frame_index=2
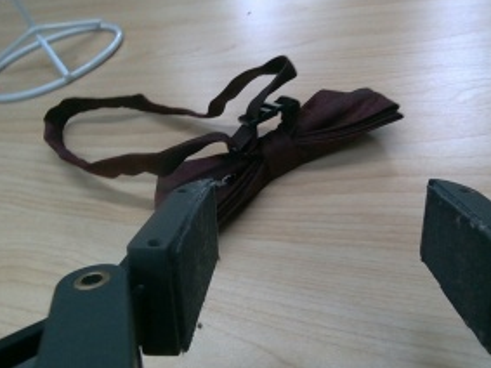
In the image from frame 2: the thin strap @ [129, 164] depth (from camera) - 211 millimeters.
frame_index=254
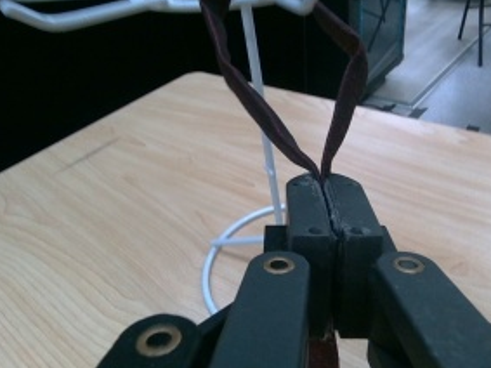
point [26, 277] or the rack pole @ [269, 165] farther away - Point [26, 277].
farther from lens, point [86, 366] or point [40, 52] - Point [40, 52].
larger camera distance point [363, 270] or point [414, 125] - Point [414, 125].
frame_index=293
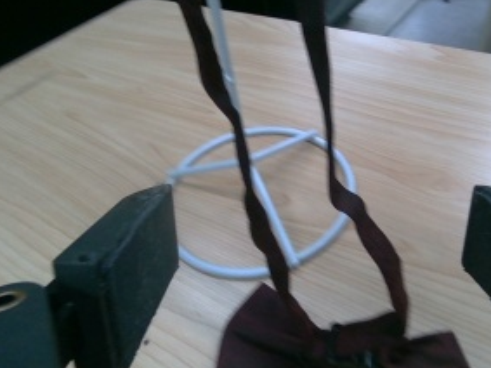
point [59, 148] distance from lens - 346 millimeters.
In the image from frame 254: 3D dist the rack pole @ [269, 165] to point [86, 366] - 180 millimeters.
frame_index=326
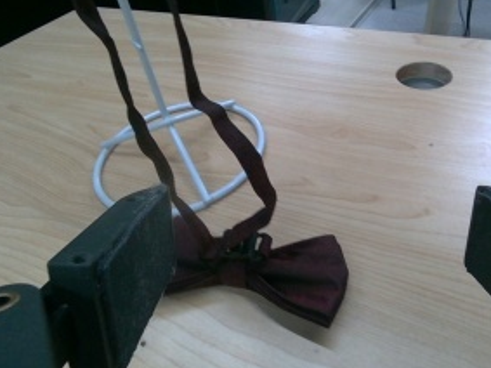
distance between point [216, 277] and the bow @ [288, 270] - 40 millimeters.
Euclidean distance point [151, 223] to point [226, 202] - 169 millimeters.
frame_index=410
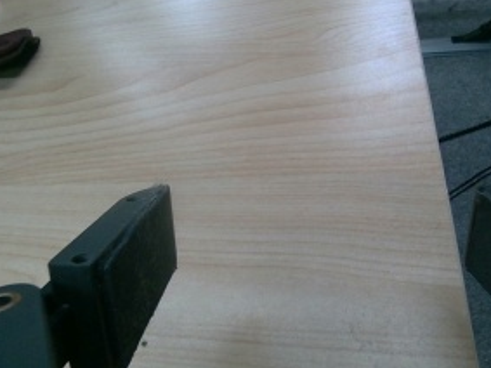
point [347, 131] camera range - 161 millimeters.
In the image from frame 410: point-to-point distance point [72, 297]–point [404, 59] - 177 millimeters.
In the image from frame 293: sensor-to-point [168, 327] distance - 208 millimeters.
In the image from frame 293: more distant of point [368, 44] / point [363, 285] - Point [368, 44].
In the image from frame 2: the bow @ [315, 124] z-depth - 188 millimeters.
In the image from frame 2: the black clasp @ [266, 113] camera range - 203 millimeters.
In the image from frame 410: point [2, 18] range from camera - 333 millimeters.
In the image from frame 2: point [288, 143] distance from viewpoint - 183 millimeters.
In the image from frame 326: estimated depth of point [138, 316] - 80 millimeters.
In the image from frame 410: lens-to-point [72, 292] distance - 69 millimeters.
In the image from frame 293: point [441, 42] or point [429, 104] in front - Point [429, 104].
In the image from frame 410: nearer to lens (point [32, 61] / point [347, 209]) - Point [347, 209].
